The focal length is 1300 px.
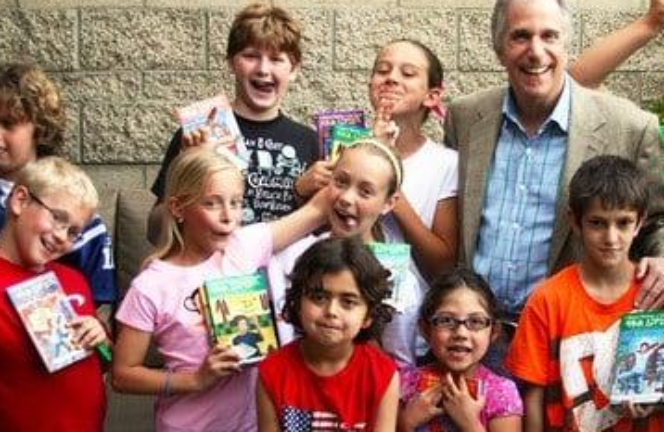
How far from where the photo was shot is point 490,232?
3.83 m

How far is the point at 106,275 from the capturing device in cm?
390

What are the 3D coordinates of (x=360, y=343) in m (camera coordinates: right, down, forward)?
(0.08, 0.35, 3.56)

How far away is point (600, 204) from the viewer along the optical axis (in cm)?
344

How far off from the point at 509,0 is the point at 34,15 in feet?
8.88

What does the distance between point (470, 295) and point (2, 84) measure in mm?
1572

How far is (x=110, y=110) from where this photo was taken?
5827mm

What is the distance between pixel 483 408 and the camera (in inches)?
138

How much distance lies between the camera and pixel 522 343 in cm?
355

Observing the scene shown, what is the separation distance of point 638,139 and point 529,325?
69cm

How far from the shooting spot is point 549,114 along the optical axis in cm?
383

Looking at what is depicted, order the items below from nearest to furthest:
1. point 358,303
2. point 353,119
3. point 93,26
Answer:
1. point 358,303
2. point 353,119
3. point 93,26

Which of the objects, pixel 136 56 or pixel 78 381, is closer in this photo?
pixel 78 381

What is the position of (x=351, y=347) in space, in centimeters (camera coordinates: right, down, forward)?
(5, 35, 350)

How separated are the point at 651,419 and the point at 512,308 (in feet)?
1.71

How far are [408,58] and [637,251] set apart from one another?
950 millimetres

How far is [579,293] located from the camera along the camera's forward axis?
3.55m

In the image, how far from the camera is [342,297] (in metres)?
3.39

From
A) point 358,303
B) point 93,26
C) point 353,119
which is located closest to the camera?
point 358,303

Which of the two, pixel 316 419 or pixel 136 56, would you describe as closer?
pixel 316 419

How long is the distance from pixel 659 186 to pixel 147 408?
2093mm

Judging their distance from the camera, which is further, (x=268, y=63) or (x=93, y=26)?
(x=93, y=26)

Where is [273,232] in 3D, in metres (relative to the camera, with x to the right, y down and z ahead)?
(-0.17, 0.05, 3.81)
